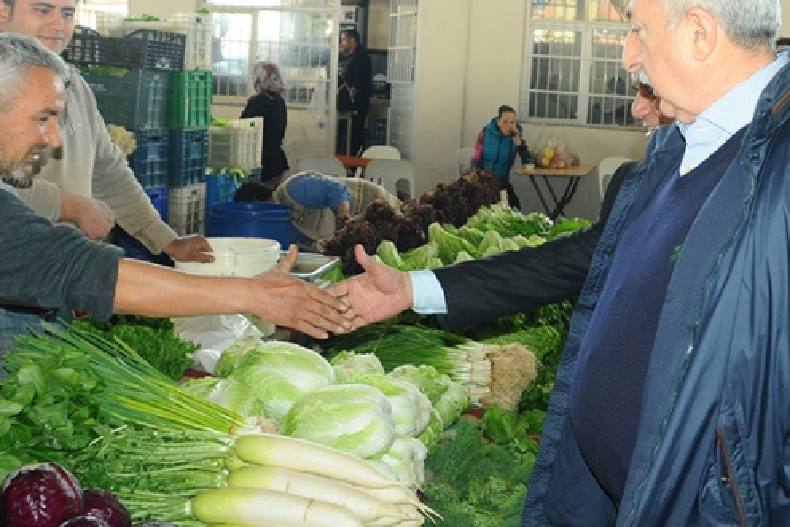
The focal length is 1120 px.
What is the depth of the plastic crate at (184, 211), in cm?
844.5
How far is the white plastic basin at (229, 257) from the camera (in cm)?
364.1
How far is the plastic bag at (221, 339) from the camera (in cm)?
397.5
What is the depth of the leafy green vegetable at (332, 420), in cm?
265.8
